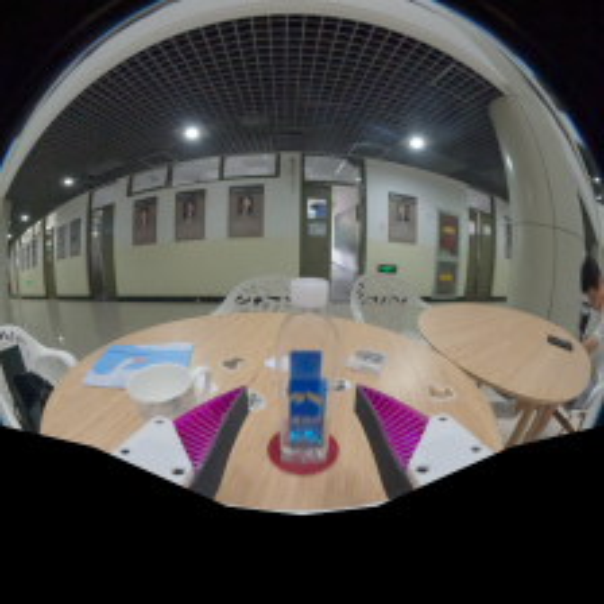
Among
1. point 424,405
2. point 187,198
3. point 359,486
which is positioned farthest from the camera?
point 187,198

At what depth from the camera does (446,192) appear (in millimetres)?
4202

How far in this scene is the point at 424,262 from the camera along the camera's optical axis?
456.5 cm

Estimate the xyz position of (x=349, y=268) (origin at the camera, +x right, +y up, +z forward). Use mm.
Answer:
(930, 652, 4604)

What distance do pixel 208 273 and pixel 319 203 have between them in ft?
8.09

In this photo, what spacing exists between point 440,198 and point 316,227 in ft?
9.72

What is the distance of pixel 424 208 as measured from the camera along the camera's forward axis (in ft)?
14.01

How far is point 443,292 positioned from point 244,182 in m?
4.86

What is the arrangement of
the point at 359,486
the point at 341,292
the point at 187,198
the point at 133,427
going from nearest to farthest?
1. the point at 359,486
2. the point at 133,427
3. the point at 187,198
4. the point at 341,292

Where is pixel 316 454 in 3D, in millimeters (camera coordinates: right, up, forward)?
(20, -216, 282)

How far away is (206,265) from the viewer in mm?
4125

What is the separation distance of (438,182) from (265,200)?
12.494 ft

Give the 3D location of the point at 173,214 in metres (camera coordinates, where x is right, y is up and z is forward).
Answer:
(-2.445, 1.652, 3.796)

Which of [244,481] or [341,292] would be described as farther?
[341,292]

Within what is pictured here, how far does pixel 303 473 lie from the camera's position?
0.920ft

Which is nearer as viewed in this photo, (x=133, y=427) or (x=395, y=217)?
(x=133, y=427)

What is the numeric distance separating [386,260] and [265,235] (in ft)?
7.91

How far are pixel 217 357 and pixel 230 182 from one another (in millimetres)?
4076

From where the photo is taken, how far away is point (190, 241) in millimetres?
3974

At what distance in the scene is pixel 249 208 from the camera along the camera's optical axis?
3.94m

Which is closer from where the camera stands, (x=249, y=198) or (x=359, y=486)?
(x=359, y=486)

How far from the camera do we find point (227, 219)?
155.71 inches

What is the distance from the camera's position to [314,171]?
4045 millimetres
